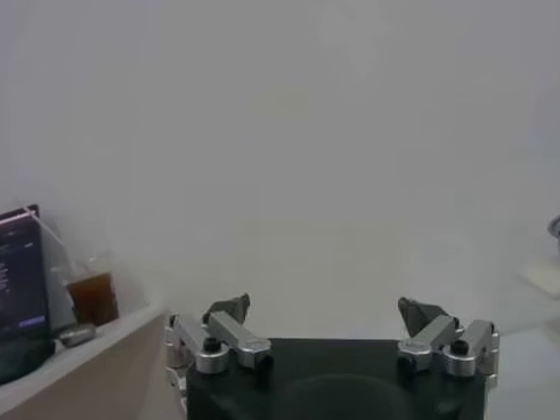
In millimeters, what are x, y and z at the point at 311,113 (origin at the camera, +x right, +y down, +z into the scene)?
(56, -164, 642)

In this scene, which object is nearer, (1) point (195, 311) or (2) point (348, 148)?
(2) point (348, 148)

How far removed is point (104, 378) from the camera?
0.743 m

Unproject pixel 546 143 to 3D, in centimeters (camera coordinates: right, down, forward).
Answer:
(42.9, -10.7, 57.1)

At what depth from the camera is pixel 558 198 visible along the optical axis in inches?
22.54

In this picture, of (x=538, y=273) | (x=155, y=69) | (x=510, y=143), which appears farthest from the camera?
(x=155, y=69)

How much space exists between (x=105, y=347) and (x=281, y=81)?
0.496m

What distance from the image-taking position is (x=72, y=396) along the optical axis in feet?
2.484

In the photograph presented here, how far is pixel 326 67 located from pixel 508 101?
0.985 feet

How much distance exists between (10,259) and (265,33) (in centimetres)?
62.3

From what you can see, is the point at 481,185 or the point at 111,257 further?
the point at 111,257

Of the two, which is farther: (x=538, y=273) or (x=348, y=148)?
(x=348, y=148)

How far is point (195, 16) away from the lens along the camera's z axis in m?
0.675

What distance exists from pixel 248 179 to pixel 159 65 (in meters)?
0.260

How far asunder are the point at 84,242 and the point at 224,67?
16.31 inches

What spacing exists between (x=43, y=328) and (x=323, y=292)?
50.1cm

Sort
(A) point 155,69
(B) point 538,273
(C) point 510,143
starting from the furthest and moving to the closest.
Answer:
(A) point 155,69 → (C) point 510,143 → (B) point 538,273

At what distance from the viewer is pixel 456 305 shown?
0.612 m

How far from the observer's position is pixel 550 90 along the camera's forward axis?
565mm

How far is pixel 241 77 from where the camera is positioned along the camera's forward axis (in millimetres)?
663

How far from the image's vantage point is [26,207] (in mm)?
739

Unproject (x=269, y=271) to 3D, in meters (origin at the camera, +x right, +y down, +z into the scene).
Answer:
(-0.017, 0.108, 0.669)

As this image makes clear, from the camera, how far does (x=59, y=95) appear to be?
0.732 metres
